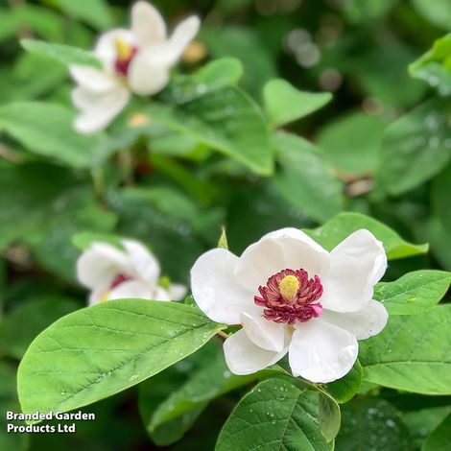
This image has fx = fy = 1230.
Camera-to-flower center at pixel 291,296 range? Use a full sentence. Answer: The range from the camera to the flower center at pixel 291,296 is 510 millimeters.
Could you tell me how far apart the green leaf at pixel 107,351 and the partially hidden white flower at pixel 295,301 really are? Use a full sentence. Answer: A straight line from the green leaf at pixel 107,351 to the partially hidden white flower at pixel 295,301 would be 80 millimeters long.
Length of the straight line joining the white petal at pixel 280,257 and the yellow pistil cone at pixel 289,287? Use a full sentence. Answer: The distance separating the white petal at pixel 280,257 and the yellow pistil cone at pixel 289,287 is roughly 16 millimeters.
depth of the yellow pistil cone at pixel 289,287
Use a full sentence. Answer: Measured from the camera, the yellow pistil cone at pixel 289,287 is 512 millimeters away.
Tell me if the partially hidden white flower at pixel 295,301 is beyond 200 millimeters from the camera. True or false? Answer: true
